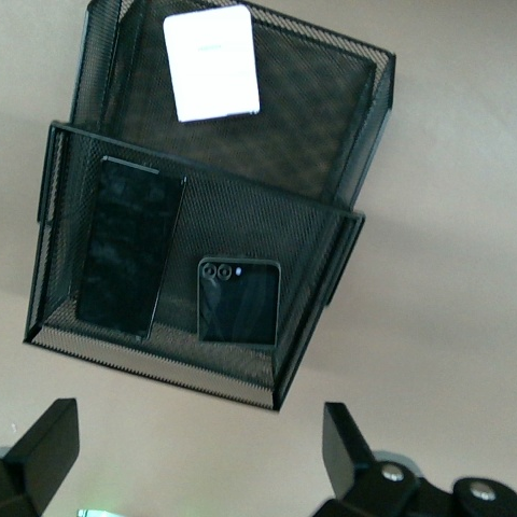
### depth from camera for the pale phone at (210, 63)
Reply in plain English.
That's 361 millimeters.

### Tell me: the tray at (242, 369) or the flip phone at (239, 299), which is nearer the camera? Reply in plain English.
The nearer one is the flip phone.

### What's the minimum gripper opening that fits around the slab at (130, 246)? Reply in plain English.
Around 70 millimeters, I'd say.

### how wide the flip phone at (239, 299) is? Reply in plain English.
70 millimeters or so.

